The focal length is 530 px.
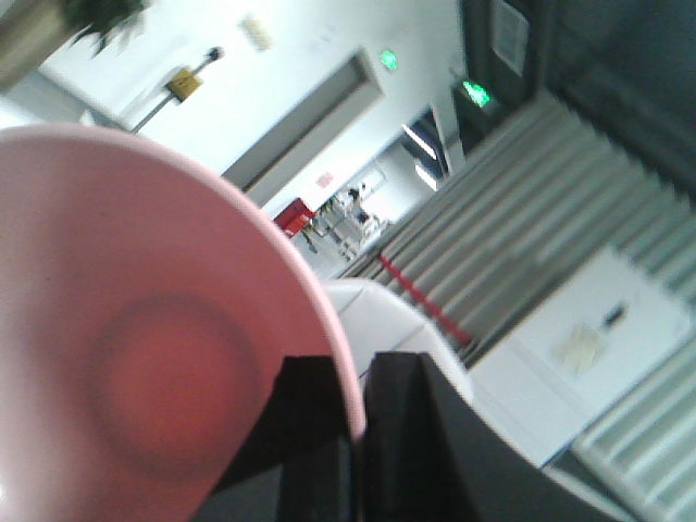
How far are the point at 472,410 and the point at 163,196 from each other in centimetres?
8.5

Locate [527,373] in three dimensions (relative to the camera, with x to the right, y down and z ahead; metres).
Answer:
(0.971, 0.663, 2.856)

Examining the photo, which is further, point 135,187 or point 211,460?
point 211,460

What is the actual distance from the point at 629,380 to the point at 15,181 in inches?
122.37

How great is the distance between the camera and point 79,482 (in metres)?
0.16

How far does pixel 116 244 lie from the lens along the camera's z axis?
0.15 meters

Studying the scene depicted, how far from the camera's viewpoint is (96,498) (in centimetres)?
15.6

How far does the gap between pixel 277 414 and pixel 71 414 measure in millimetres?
99

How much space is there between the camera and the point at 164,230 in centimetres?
14.3

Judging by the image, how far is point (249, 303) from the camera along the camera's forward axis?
6.09 inches

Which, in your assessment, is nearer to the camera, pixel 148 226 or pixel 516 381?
pixel 148 226

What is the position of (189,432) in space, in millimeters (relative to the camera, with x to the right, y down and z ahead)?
(-47, 56, 164)

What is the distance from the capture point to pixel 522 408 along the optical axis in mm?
2810

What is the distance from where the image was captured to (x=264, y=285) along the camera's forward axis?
14.4 centimetres

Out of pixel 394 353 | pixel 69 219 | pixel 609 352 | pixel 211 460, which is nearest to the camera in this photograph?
pixel 394 353

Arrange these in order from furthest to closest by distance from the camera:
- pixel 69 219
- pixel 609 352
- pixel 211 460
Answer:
pixel 609 352
pixel 211 460
pixel 69 219

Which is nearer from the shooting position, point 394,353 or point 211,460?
point 394,353

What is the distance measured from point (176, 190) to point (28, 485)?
0.10 meters

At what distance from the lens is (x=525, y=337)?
9.590 ft

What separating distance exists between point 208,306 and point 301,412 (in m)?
0.08

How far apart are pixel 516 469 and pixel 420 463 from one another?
1.6 cm

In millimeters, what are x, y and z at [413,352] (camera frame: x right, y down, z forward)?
(14, 22, 112)

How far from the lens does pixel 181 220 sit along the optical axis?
138 millimetres
